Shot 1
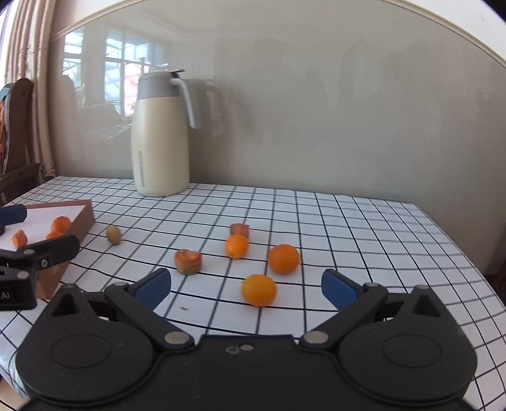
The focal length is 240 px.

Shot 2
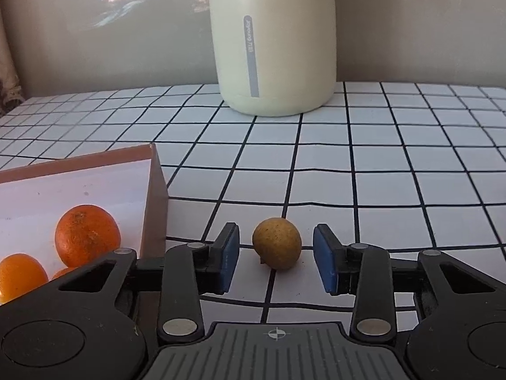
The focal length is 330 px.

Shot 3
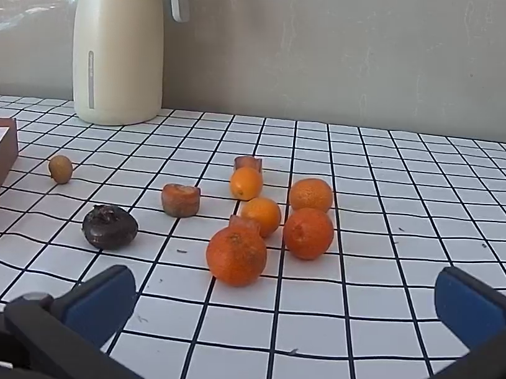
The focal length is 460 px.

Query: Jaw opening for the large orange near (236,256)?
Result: 1.8 inches.
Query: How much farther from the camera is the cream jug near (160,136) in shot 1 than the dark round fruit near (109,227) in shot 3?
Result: 4.2 inches.
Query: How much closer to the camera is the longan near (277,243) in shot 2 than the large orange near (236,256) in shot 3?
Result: 5.6 inches.
